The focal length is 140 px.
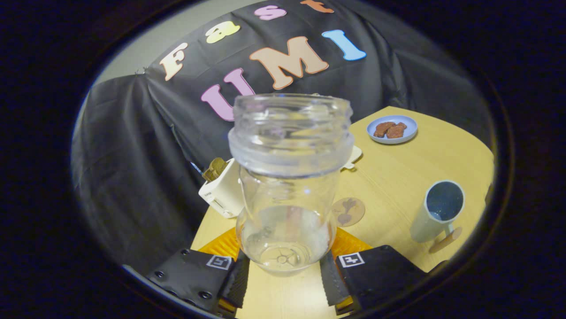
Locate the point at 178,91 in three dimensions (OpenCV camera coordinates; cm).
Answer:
(-68.3, -53.6, 59.8)

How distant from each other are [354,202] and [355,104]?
0.656 meters

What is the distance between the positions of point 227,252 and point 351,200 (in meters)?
0.319

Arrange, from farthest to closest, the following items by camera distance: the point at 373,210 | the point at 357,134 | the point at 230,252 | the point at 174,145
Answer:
the point at 174,145 > the point at 357,134 > the point at 373,210 > the point at 230,252

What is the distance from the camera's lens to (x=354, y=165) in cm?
42.2

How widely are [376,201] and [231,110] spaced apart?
788 millimetres

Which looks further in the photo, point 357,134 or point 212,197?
point 357,134

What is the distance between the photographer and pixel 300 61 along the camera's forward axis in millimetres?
569

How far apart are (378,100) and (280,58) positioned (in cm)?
62.4

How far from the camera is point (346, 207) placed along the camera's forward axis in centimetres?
31.5

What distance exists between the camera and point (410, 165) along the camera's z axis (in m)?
0.295

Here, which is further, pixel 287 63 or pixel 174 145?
pixel 174 145

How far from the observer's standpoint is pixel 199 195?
0.755 meters

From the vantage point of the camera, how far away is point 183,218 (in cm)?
59.0

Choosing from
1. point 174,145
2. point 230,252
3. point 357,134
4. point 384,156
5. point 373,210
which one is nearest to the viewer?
point 230,252

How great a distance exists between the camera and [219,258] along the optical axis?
0.064 meters

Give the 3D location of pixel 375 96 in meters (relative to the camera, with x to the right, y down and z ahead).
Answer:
(0.523, -0.466, 0.646)

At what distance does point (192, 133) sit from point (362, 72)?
1096 millimetres

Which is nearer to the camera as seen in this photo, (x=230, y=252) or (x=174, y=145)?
(x=230, y=252)

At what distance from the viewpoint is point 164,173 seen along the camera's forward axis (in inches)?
23.91

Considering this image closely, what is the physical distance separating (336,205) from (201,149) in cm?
81.7

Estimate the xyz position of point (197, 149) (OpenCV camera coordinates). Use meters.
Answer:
(-0.551, -0.108, 0.776)

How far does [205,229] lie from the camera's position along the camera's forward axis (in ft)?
1.574
